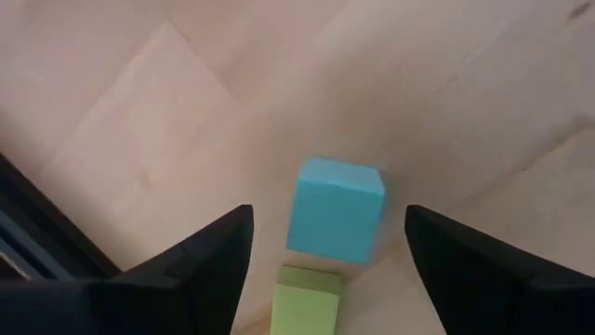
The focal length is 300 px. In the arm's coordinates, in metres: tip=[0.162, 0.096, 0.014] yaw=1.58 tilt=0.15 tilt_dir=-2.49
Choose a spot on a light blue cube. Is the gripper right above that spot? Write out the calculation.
Light blue cube: pixel (337, 208)
Going straight down, the gripper lands at: (327, 222)
Gap right in the picture ≈ 0.003 m
Gap up in the picture ≈ 0.007 m
Picture right, in the arm's axes = (cos(yaw), sin(yaw)) = (cos(1.58), sin(1.58)) = (-0.009, 1.000)
Picture up, in the arm's axes = (-sin(yaw), cos(yaw)) = (-1.000, -0.009)
Move = gap right × picture right + gap up × picture up = 0.003 × (-0.009, 1.000) + 0.007 × (-1.000, -0.009) = (-0.007, 0.003) m
Goal = tip + move = (0.162, 0.096) + (-0.007, 0.003) = (0.155, 0.099) m
Length of the move = √((-0.007)² + 0.003²) = 0.008 m
Lined up (within 0.02 m)? 0.008 < 0.02, so yes
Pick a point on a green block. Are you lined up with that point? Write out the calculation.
Green block: pixel (307, 300)
Going straight down, the gripper lands at: (327, 222)
Gap right in the picture ≈ -0.008 m
Gap up in the picture ≈ -0.042 m
Picture right, in the arm's axes = (cos(yaw), sin(yaw)) = (cos(1.58), sin(1.58)) = (-0.009, 1.000)
Picture up, in the arm's axes = (-sin(yaw), cos(yaw)) = (-1.000, -0.009)
Move = gap right × picture right + gap up × picture up = -0.008 × (-0.009, 1.000) + (-0.042) × (-1.000, -0.009) = (0.042, -0.008) m
Goal = tip + move = (0.162, 0.096) + (0.042, -0.008) = (0.204, 0.088) m
Length of the move = √(0.042² + (-0.008)²) = 0.043 m
Lined up (within 0.02 m)? 0.043 ≥ 0.02, so no
